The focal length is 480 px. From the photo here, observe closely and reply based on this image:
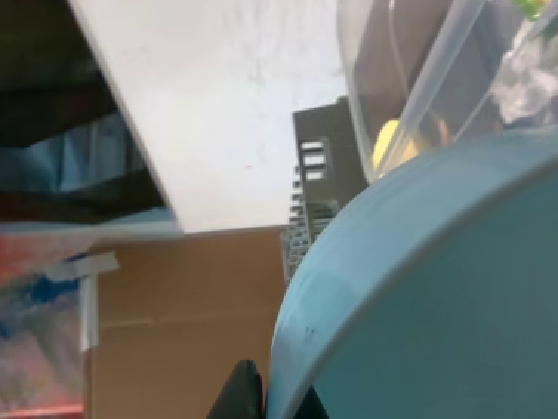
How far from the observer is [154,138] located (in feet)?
2.735

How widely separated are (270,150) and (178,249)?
0.464 metres

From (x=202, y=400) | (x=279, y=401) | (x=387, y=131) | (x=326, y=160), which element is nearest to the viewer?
(x=279, y=401)

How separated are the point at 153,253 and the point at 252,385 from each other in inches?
47.48

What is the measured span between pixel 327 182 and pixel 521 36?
405mm

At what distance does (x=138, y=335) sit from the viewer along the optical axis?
116.5cm

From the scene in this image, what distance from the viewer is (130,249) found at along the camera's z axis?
4.063ft

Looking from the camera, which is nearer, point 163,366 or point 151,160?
point 151,160

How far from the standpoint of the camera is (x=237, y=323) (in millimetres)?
1186

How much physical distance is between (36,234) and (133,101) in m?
0.719

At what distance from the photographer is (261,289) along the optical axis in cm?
121.9

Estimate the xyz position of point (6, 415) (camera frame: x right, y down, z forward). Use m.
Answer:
(-0.666, 0.503, 1.130)

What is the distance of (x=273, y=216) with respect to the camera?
1.216 m

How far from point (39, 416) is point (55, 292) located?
306 millimetres

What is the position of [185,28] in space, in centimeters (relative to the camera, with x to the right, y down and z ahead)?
(-11.8, -22.8, 60.7)

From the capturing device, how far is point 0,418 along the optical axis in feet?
3.717

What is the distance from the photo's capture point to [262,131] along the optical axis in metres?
0.850

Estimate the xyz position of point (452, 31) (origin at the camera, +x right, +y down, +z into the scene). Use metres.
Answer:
(0.111, -0.114, 0.314)

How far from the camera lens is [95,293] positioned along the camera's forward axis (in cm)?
121.2

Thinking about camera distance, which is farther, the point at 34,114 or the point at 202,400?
the point at 202,400

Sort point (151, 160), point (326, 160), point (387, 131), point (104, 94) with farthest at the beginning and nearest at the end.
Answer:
point (151, 160)
point (104, 94)
point (326, 160)
point (387, 131)

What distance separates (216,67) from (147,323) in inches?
28.82
